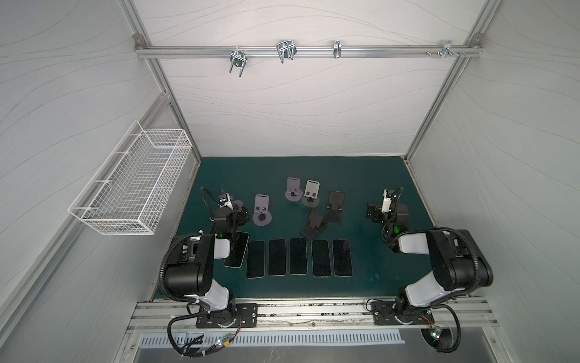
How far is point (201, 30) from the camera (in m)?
0.793
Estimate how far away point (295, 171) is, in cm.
120.8
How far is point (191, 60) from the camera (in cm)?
86.4
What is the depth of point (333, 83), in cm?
94.3
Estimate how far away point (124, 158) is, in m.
0.686
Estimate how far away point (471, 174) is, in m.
0.839
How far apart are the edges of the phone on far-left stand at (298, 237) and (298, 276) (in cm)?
14.8
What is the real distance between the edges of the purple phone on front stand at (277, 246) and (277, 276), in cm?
11.0
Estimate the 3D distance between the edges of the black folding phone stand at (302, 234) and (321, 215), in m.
0.133
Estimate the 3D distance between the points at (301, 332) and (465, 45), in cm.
118.1
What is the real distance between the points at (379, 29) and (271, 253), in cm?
92.8
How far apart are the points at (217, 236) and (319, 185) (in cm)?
48.3
